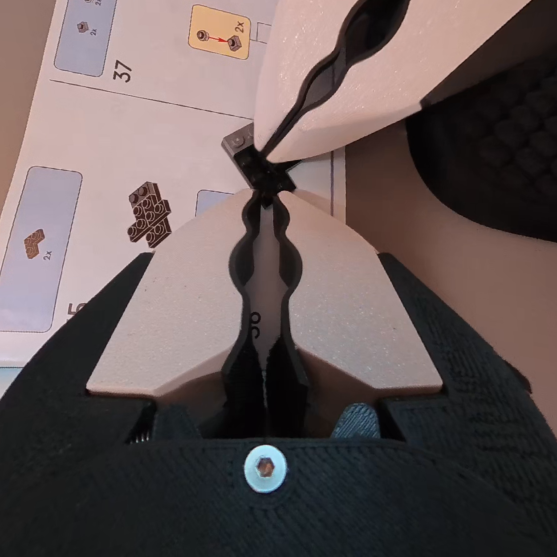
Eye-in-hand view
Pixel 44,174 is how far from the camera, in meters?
Roughly 0.120 meters.
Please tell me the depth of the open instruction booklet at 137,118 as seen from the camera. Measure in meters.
Looks like 0.131 meters.
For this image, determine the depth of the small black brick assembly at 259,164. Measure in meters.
It's about 0.143 meters away.
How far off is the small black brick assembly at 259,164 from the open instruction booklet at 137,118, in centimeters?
Estimated: 5.1 centimeters.
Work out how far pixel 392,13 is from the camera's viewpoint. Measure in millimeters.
About 137 millimeters.
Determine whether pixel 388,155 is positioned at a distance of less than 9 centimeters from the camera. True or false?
false
